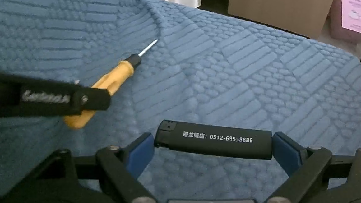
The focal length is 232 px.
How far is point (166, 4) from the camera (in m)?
0.36
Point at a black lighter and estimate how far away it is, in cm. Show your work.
Pixel: (214, 139)
Opposite edges: (212, 155), (215, 125)
Apparent size = sqrt((215 - 212)**2 + (155 - 125)**2) = 30 px
Real size ~ 2.0 cm
Distance from the camera = focal length * real size / apparent size = 232 * 2.0 / 30 = 15.5 cm
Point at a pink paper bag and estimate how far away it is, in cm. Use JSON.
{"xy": [353, 7], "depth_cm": 90.5}
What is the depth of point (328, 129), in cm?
21.9
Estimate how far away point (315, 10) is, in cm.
82.2
